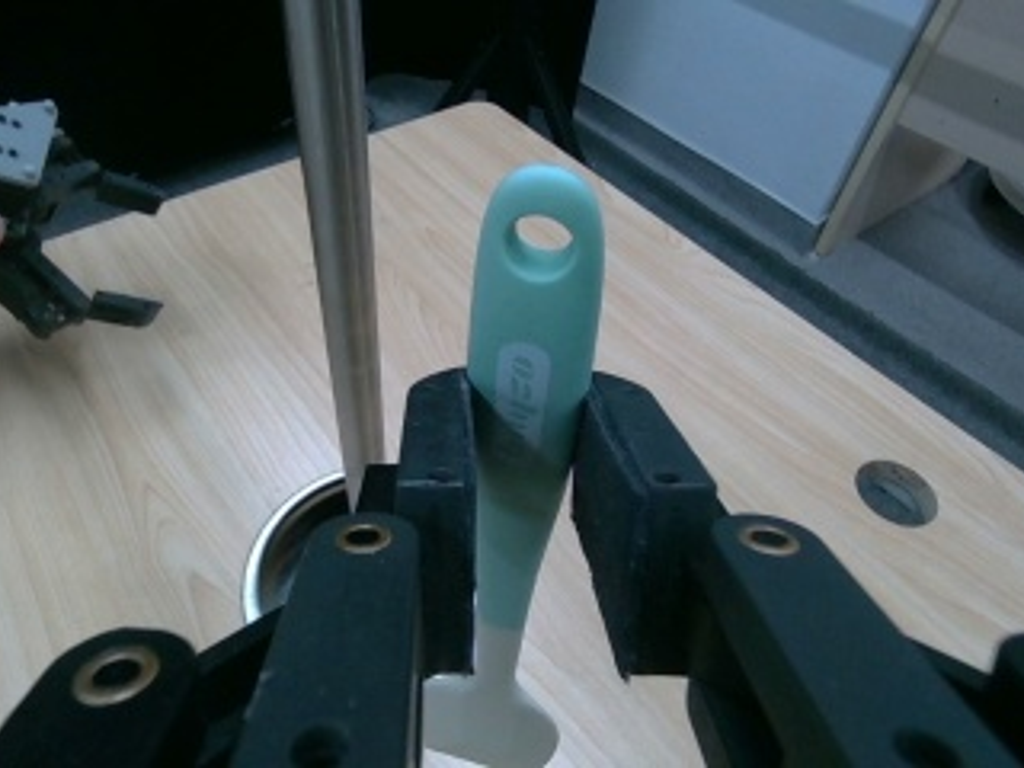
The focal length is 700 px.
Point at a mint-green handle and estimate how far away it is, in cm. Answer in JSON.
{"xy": [536, 283], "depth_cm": 8.9}
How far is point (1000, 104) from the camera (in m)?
1.137
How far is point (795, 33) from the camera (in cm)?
132.5
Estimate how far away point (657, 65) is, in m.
1.615
